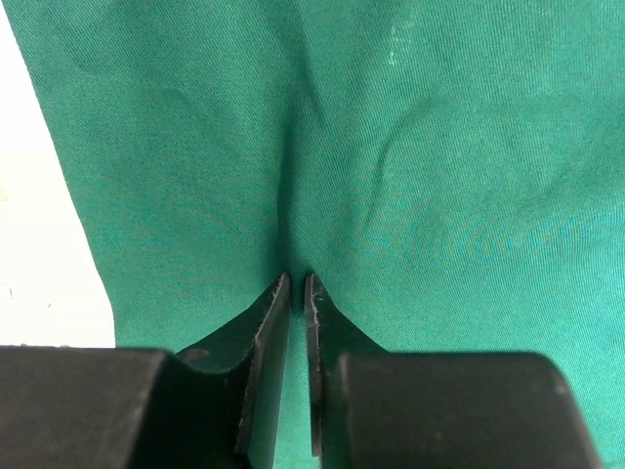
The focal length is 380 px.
Q1. I'm aiming for the green cloth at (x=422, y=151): left or right from here?
A1. right

